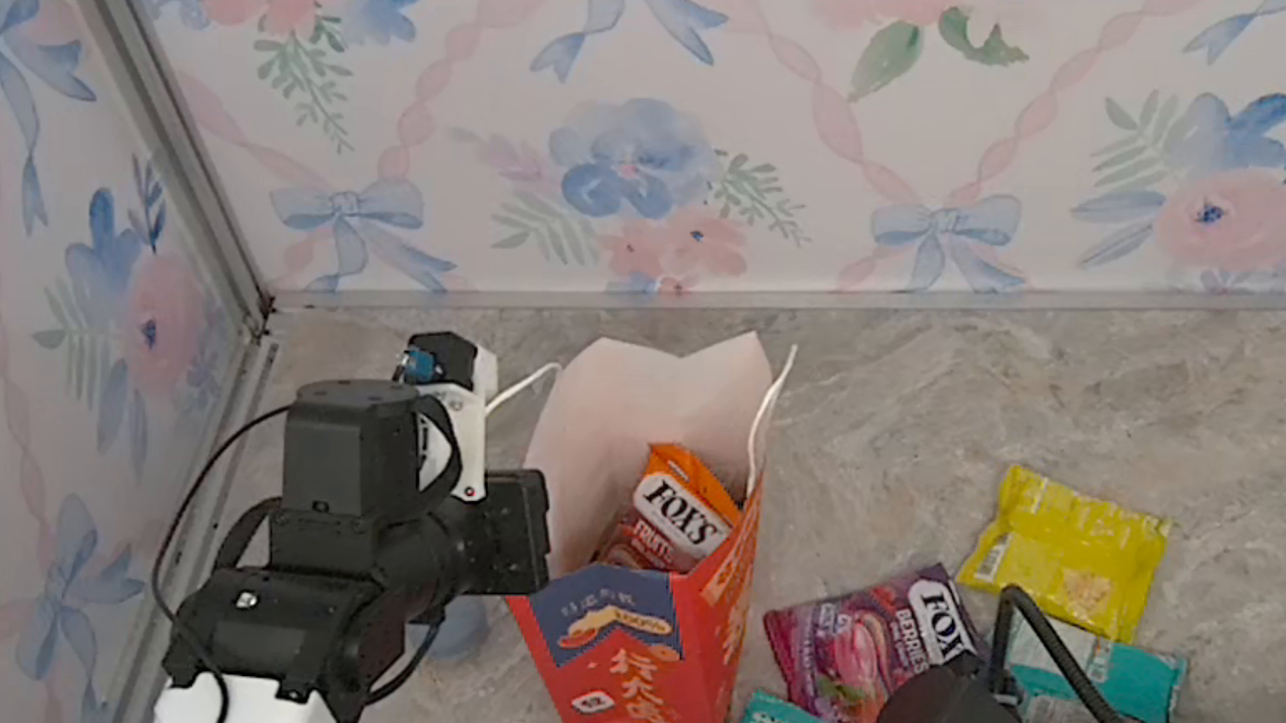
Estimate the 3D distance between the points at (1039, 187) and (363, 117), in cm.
61.9
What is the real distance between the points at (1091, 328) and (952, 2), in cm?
35.9
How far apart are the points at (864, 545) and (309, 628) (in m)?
0.598
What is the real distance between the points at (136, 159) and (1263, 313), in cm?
105.0
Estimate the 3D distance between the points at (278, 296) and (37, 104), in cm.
35.1
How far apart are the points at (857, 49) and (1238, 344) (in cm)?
47.0
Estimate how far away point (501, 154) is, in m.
1.137
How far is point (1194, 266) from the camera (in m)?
1.250
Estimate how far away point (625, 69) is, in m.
1.076
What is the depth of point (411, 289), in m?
1.266
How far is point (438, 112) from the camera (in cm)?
110.4
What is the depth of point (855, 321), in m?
1.223
